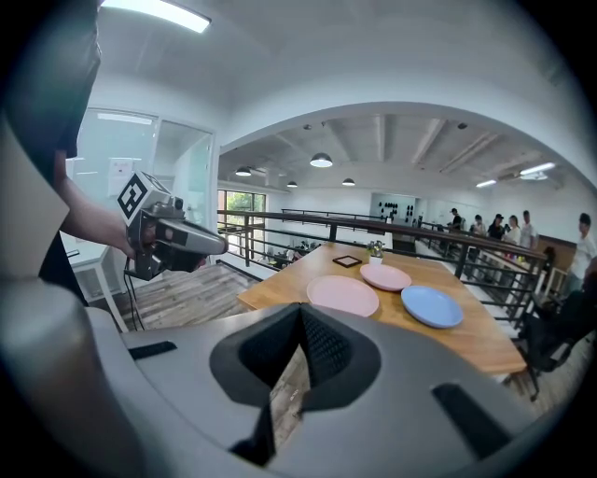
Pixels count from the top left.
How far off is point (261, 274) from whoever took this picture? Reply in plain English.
The z-distance from the camera to point (261, 274) is 2.01 meters.

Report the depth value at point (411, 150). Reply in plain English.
The range from the camera to point (411, 150) is 3.58 meters.

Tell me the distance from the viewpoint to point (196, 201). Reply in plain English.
From the look of it, point (196, 201) is 2.39 meters from the camera.

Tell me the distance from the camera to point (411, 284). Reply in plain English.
Point (411, 284) sits 0.57 meters from the camera.

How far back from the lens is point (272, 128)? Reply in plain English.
The estimated depth of point (272, 128) from the camera is 1.57 meters.

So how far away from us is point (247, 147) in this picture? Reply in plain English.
Point (247, 147) appears at a camera distance of 4.49 meters.

